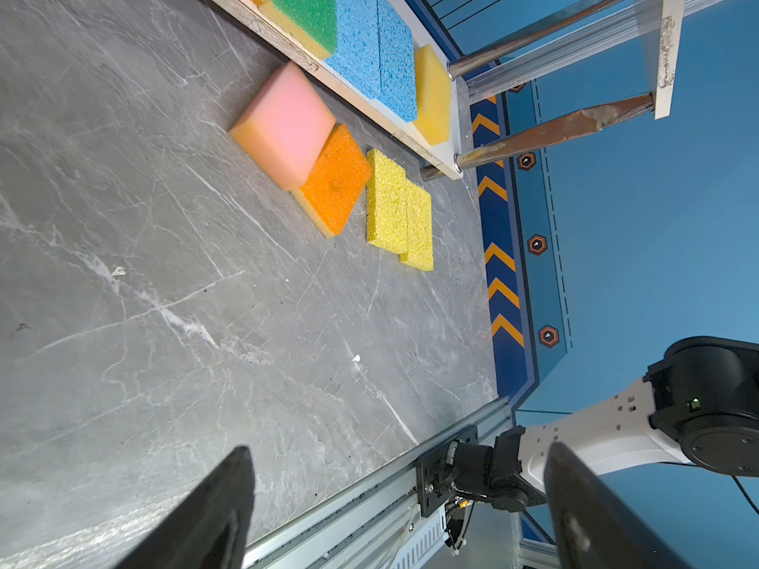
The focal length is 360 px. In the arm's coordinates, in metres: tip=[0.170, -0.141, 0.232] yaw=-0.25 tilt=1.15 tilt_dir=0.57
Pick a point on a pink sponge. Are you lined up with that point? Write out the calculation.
Pink sponge: at (287, 122)
Where the gripper would land if lowered straight down: (78, 413)
Gap right in the picture ≈ 0.103 m
Gap up in the picture ≈ 0.231 m
Picture right, in the arm's axes = (cos(yaw), sin(yaw)) = (cos(-0.25), sin(-0.25)) = (0.969, -0.247)
Picture up, in the arm's axes = (-sin(yaw), cos(yaw)) = (0.247, 0.969)
Move = gap right × picture right + gap up × picture up = 0.103 × (0.969, -0.247) + 0.231 × (0.247, 0.969) = (0.157, 0.198) m
Target = tip + move = (0.170, -0.141) + (0.157, 0.198) = (0.327, 0.057) m
Length of the move = √(0.157² + 0.198²) = 0.253 m
Lined up (within 0.02 m)? 0.253 ≥ 0.02, so no
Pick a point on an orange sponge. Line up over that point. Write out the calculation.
Orange sponge: at (340, 173)
Where the gripper would land if lowered straight down: (78, 413)
Gap right in the picture ≈ 0.188 m
Gap up in the picture ≈ 0.221 m
Picture right, in the arm's axes = (cos(yaw), sin(yaw)) = (cos(-0.25), sin(-0.25)) = (0.969, -0.247)
Picture up, in the arm's axes = (-sin(yaw), cos(yaw)) = (0.247, 0.969)
Move = gap right × picture right + gap up × picture up = 0.188 × (0.969, -0.247) + 0.221 × (0.247, 0.969) = (0.237, 0.168) m
Target = tip + move = (0.170, -0.141) + (0.237, 0.168) = (0.407, 0.027) m
Length of the move = √(0.237² + 0.168²) = 0.291 m
Lined up before moving (within 0.02 m)? 0.291 ≥ 0.02, so no
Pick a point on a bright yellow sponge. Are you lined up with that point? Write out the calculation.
Bright yellow sponge: at (415, 258)
Where the gripper would land if lowered straight down: (78, 413)
Gap right in the picture ≈ 0.360 m
Gap up in the picture ≈ 0.168 m
Picture right, in the arm's axes = (cos(yaw), sin(yaw)) = (cos(-0.25), sin(-0.25)) = (0.969, -0.247)
Picture up, in the arm's axes = (-sin(yaw), cos(yaw)) = (0.247, 0.969)
Move = gap right × picture right + gap up × picture up = 0.360 × (0.969, -0.247) + 0.168 × (0.247, 0.969) = (0.390, 0.074) m
Target = tip + move = (0.170, -0.141) + (0.390, 0.074) = (0.560, -0.067) m
Length of the move = √(0.390² + 0.074²) = 0.397 m
Lined up (within 0.02 m)? 0.397 ≥ 0.02, so no
